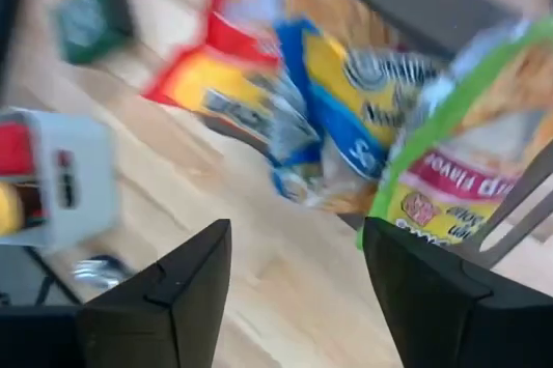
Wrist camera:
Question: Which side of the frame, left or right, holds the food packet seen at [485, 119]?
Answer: right

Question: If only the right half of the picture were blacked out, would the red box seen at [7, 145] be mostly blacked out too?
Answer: no

